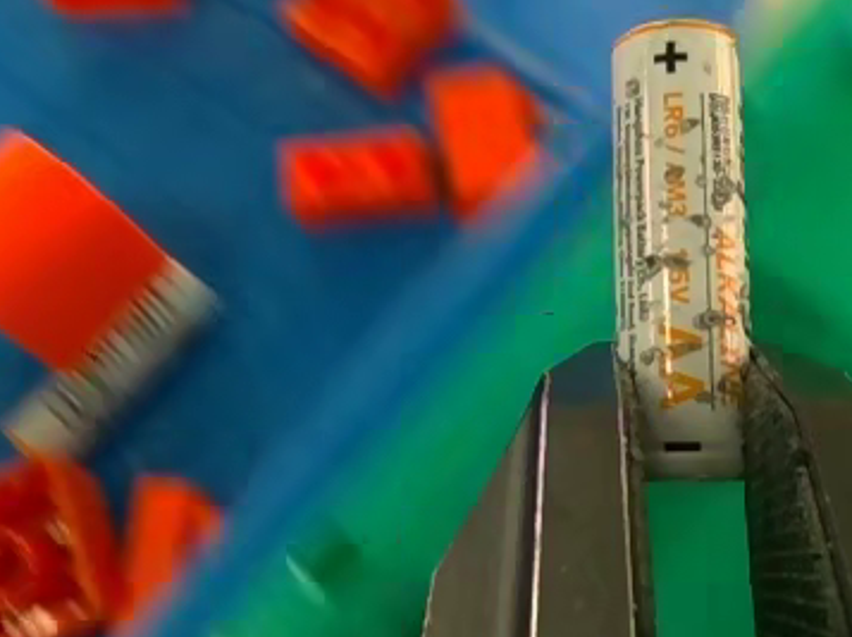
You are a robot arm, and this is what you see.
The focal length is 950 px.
From the camera, how far is the battery @ 678,189? Use a full sentence. The battery @ 678,189 appears at a camera distance of 97 mm.
Do you know how wide the battery @ 678,189 is? Use a full sentence. For the battery @ 678,189, the width is 13 mm.
How long does the battery @ 678,189 measure from end to end? Use a full sentence. End to end, the battery @ 678,189 spans about 50 mm.
